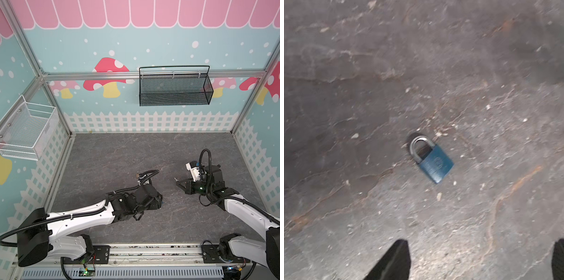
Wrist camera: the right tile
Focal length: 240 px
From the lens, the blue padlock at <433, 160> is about twenty-two centimetres away.
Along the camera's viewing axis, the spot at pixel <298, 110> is twenty-one centimetres out.
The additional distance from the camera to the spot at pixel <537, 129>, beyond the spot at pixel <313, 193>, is seven centimetres.
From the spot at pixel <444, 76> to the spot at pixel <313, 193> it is fourteen centimetres.
